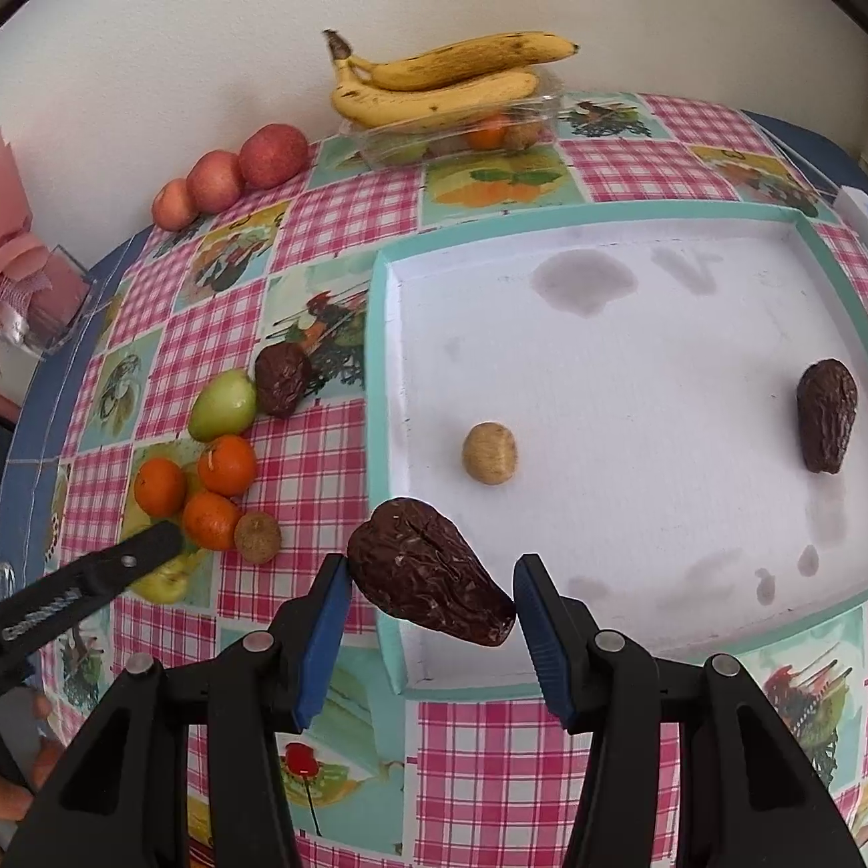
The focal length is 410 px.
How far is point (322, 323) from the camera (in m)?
0.252
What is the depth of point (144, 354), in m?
0.311
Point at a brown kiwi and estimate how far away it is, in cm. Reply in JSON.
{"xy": [256, 537], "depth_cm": 19.0}
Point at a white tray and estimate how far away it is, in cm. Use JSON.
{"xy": [386, 427], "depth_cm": 18.9}
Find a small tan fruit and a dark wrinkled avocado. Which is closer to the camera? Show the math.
Small tan fruit: pixel (490, 452), depth: about 16.7 cm
Dark wrinkled avocado: pixel (428, 589), depth: about 10.3 cm
Depths: 10.3 < 16.7
Answer: dark wrinkled avocado
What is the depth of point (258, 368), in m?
0.219
